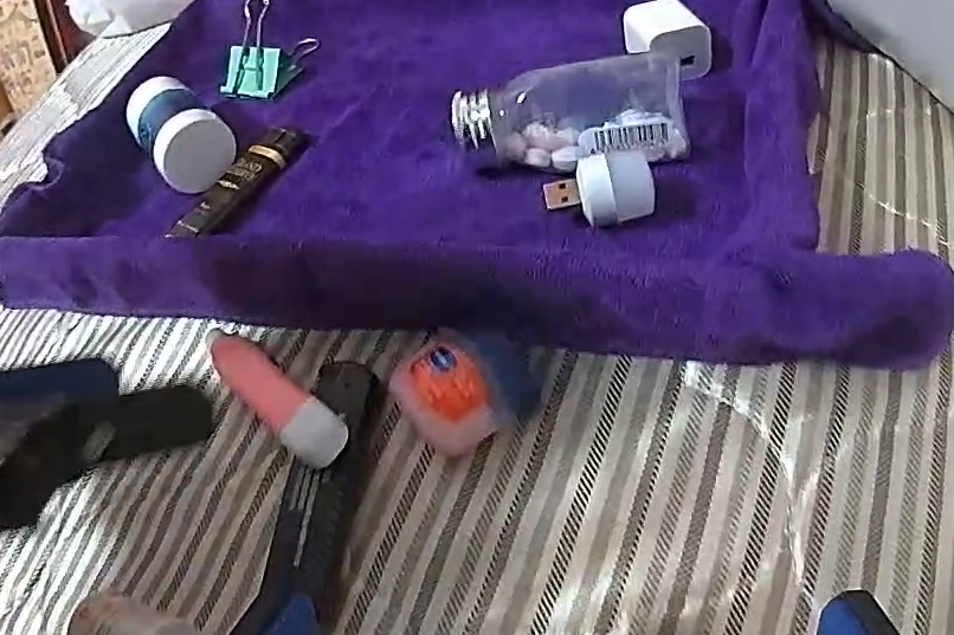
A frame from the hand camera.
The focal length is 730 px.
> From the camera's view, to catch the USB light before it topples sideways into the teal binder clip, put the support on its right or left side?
left
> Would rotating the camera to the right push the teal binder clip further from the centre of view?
yes
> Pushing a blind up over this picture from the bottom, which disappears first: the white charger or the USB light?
the USB light
